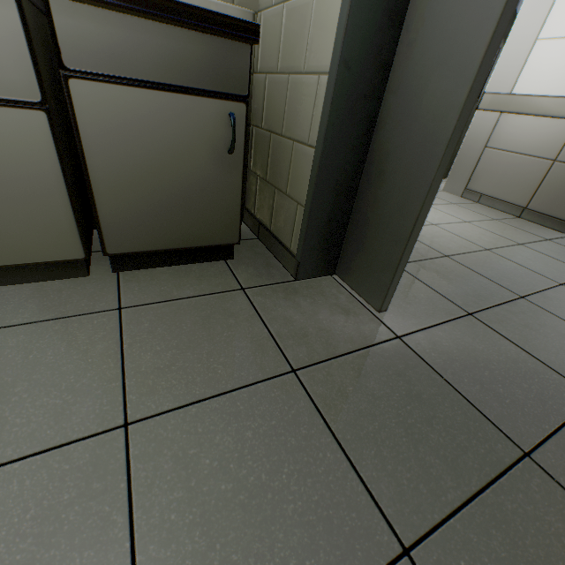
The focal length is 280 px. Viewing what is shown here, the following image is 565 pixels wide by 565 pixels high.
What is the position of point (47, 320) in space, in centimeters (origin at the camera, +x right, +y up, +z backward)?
(-83, -13, -100)

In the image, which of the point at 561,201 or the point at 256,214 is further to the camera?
the point at 561,201

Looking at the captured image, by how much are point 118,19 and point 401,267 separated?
49.5 inches

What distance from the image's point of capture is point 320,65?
1071mm

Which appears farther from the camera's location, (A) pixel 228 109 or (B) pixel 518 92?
(B) pixel 518 92

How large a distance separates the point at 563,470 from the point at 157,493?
1.07 metres

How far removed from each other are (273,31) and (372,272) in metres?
1.22

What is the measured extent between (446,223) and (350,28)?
7.09ft

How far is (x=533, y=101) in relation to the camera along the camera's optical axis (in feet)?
9.61

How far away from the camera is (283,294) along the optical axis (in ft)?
4.33

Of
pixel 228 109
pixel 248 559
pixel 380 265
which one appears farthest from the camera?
pixel 380 265

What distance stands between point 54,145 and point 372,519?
1394 millimetres

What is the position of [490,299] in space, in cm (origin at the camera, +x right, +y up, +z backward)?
(113, -9, -154)

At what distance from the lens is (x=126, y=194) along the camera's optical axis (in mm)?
1101

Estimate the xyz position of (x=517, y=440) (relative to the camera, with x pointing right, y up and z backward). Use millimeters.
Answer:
(705, -475, -847)

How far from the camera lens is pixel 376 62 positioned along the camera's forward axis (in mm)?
1021

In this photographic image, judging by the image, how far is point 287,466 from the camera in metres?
0.70

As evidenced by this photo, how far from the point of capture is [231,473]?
0.67 m

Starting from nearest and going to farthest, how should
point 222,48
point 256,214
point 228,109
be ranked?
1. point 222,48
2. point 228,109
3. point 256,214

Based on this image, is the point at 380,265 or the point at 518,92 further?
the point at 518,92

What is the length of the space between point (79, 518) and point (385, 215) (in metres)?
1.29

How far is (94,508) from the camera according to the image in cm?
59

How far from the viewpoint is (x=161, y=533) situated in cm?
57
